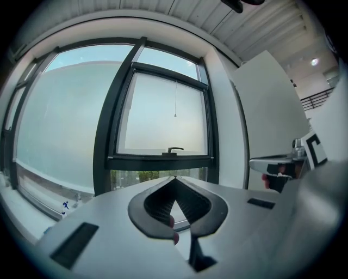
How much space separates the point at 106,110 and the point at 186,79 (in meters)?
0.778

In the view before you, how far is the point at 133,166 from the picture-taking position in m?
0.495

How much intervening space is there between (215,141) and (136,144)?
2.277 feet

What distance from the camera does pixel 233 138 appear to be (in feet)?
1.950

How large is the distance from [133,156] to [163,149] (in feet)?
0.757

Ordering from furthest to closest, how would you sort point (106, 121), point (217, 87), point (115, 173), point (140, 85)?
point (217, 87)
point (140, 85)
point (115, 173)
point (106, 121)

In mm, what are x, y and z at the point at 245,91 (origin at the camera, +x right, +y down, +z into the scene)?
(562, -368, 474)

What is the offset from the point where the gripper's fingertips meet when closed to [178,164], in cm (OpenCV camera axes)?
(2.2, 14.8, 50.1)

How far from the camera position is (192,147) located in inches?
29.60

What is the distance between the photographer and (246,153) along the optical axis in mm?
492

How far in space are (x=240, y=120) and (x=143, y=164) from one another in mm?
798

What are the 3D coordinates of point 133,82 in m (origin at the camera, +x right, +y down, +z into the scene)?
(-0.378, -0.515, 0.634)

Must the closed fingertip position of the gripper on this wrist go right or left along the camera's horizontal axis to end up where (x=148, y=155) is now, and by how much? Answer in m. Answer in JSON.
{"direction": "left", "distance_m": 0.184}

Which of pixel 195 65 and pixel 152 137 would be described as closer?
pixel 152 137

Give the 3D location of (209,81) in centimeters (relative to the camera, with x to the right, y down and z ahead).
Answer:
(44.0, -71.3, 87.3)

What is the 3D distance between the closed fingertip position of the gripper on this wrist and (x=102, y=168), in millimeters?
527

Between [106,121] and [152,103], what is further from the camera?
[152,103]

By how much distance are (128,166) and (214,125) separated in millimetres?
815

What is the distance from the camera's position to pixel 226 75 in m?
0.647

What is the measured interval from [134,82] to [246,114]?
3.207 ft

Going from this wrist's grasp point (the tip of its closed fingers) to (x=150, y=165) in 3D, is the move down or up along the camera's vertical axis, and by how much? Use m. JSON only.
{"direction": "down", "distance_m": 0.135}

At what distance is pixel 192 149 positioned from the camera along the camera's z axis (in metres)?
0.751

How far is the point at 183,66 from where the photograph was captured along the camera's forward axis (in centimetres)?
94.5

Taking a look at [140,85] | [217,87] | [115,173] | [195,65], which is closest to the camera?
[115,173]

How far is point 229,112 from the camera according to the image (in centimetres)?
63.9

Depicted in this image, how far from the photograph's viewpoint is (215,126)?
0.762m

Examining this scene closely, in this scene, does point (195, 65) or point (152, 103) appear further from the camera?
point (195, 65)
